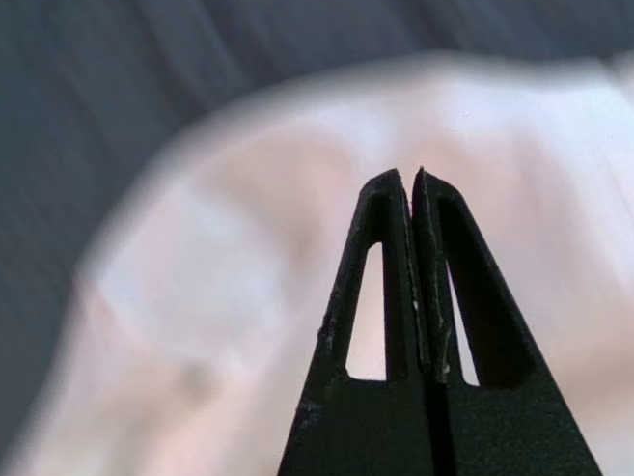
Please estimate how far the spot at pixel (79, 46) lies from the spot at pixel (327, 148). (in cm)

9.7 centimetres.

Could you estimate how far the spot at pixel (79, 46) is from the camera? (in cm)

21.7 centimetres.

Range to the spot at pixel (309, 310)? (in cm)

19.0 centimetres.

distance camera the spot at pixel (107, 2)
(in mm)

215 millimetres.

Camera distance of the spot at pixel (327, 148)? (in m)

0.192 metres.

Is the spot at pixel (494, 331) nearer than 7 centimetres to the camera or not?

No.

